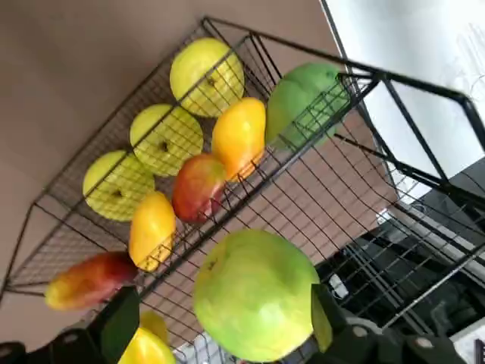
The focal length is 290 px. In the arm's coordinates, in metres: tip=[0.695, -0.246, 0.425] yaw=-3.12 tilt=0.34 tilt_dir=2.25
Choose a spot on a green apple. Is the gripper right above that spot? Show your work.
Green apple: at (254, 293)
Going straight down, the gripper lands at: (198, 166)
Offset right in the picture ≈ 0.018 m
Offset up in the picture ≈ -0.018 m
Picture right, in the arm's axes = (cos(yaw), sin(yaw)) = (cos(-3.12), sin(-3.12)) = (-1.000, -0.022)
Picture up, in the arm's axes = (-sin(yaw), cos(yaw)) = (0.022, -1.000)
Move = offset right · picture right + offset up · picture up = 0.018 · (-1.000, -0.022) + (-0.018) · (0.022, -1.000) = (-0.018, 0.018) m
Goal = tip + move = (0.695, -0.246) + (-0.018, 0.018) = (0.677, -0.228) m
Distance to move = √((-0.018)² + 0.018²) = 0.025 m
Lined up (within 0.02 m)? 0.025 ≥ 0.02, so no
